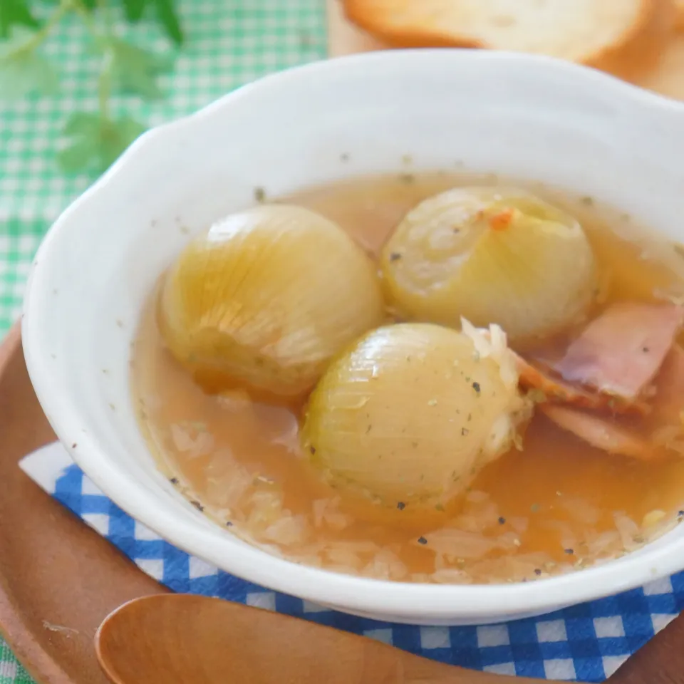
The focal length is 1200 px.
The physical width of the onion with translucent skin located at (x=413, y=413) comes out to 4.6 cm.
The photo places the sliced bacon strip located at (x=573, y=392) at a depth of 26.9 cm.
